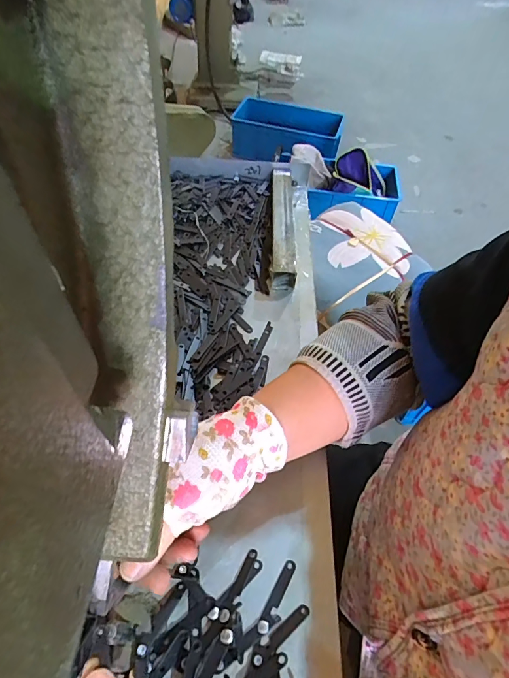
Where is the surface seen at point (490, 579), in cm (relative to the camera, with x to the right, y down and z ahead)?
(13.1, 13.4, 21.8)

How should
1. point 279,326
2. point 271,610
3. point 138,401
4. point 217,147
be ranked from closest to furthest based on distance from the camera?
point 138,401 < point 271,610 < point 279,326 < point 217,147

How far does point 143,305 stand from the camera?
0.449 ft

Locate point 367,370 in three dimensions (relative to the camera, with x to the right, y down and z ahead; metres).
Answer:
(0.090, 0.025, 0.315)

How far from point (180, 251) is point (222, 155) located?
2172mm

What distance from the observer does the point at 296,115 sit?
2138 millimetres

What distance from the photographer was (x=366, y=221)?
39.58 inches

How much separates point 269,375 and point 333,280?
513 millimetres

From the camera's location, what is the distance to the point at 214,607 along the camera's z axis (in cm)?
29.0

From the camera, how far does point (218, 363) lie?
42.3 cm

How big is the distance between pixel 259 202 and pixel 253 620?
0.520 m

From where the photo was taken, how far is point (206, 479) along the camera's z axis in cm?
23.9

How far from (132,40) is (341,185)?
182.7 centimetres

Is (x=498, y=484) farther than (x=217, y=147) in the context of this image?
No

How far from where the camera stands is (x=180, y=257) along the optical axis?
0.517 metres

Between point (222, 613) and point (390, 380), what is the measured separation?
0.713ft

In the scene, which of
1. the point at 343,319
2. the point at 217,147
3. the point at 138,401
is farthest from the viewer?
the point at 217,147

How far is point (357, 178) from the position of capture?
1.879 metres

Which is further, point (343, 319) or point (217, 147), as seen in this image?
point (217, 147)

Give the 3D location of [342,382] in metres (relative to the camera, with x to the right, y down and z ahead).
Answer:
(0.069, 0.034, 0.307)

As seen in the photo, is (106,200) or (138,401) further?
(138,401)

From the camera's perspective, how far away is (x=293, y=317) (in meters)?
0.475

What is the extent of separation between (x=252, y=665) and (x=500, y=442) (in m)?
0.223
